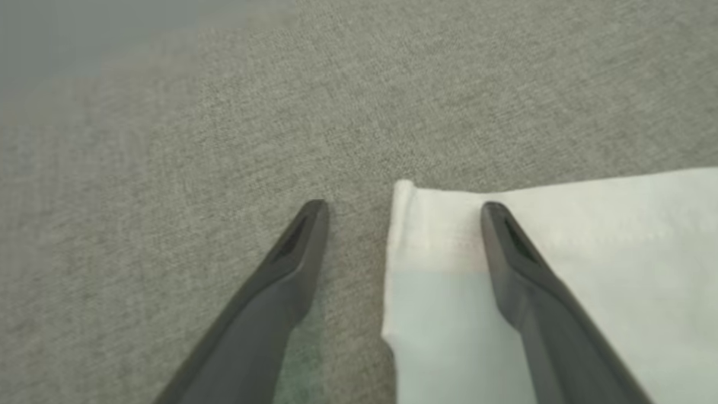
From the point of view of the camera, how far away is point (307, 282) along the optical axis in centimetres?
8.4

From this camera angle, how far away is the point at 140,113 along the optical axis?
0.433 ft

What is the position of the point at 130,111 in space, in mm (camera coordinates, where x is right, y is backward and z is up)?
(-78, -133, 31)

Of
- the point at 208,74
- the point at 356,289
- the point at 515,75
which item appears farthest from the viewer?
the point at 208,74

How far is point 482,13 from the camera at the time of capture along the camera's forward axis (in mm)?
131

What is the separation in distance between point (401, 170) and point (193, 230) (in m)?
0.061

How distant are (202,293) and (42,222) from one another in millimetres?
59

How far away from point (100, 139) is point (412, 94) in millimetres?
104

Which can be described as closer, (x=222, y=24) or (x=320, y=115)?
(x=320, y=115)

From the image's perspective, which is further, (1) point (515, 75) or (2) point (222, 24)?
(2) point (222, 24)

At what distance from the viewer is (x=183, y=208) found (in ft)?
0.364

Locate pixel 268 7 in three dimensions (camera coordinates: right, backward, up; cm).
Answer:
(-3.7, -15.2, 7.9)

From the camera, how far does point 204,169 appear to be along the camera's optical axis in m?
0.116

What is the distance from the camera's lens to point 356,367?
8.7cm

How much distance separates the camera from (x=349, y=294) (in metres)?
0.094

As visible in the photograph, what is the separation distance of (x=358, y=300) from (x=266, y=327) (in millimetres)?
26

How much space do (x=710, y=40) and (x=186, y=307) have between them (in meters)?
0.182

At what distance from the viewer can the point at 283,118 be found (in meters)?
0.120

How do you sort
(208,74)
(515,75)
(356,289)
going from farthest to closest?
(208,74)
(515,75)
(356,289)

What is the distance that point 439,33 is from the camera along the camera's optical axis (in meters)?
0.129

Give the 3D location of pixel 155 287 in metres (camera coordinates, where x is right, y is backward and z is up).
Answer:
(-0.053, -0.102, -0.022)

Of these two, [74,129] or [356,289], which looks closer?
[356,289]

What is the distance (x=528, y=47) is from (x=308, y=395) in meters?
0.124
